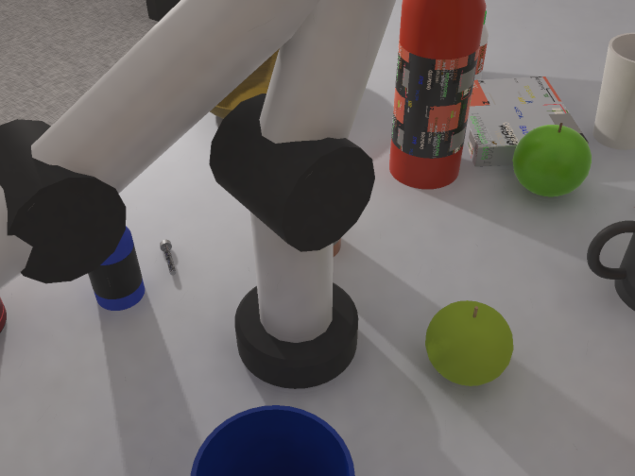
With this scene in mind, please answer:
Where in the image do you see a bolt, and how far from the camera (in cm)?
(166, 248), 65.6 cm

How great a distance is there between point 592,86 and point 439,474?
0.60 meters

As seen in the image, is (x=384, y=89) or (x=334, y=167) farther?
(x=384, y=89)

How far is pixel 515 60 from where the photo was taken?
94.3 centimetres

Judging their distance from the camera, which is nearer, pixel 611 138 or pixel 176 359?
pixel 176 359

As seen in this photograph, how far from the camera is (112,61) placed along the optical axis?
2.42 meters

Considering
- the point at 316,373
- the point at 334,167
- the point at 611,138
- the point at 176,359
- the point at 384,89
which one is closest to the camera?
the point at 334,167

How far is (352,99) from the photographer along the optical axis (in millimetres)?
419

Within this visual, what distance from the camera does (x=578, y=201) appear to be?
0.72 metres

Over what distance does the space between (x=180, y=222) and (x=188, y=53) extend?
33.2 cm

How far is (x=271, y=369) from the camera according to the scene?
1.740ft

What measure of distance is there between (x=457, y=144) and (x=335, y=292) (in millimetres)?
233

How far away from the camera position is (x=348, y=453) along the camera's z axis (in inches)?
15.18

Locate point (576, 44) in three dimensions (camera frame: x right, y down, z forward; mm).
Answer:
(360, -268, 975)

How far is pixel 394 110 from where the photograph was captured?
2.327 feet

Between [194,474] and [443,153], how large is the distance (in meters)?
0.44

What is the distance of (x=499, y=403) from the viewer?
536 mm

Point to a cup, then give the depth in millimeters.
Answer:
(634, 87), 727 millimeters

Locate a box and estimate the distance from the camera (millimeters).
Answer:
[510,116], 791 millimeters

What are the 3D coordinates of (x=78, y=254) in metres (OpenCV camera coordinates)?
(-0.152, 0.011, 0.431)
